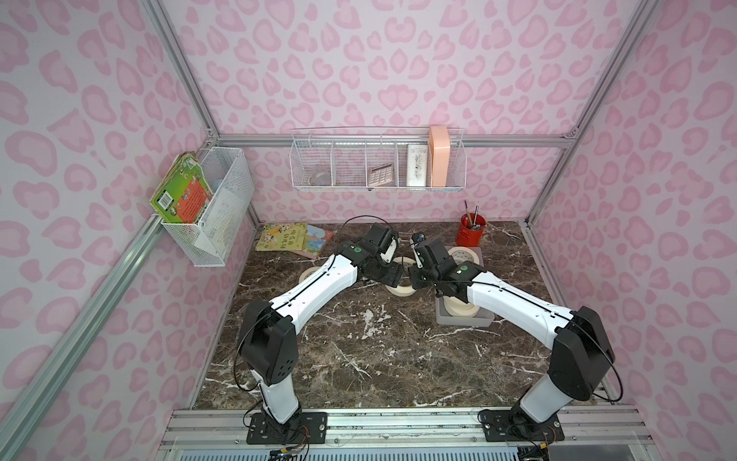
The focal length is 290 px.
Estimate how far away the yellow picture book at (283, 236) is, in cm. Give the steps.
Actual span ≈ 20.2 cm
Edges: (259, 236), (307, 236)
Apparent span = 307 − 259 = 48 px
Depth = focal length × actual span / apparent span = 290 × 20.2 / 48 = 122.0 cm
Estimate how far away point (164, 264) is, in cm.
77.0
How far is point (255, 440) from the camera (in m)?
0.730
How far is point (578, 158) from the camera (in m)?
0.987
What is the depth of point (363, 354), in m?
0.876
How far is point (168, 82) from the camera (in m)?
0.771
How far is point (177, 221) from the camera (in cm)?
70.4
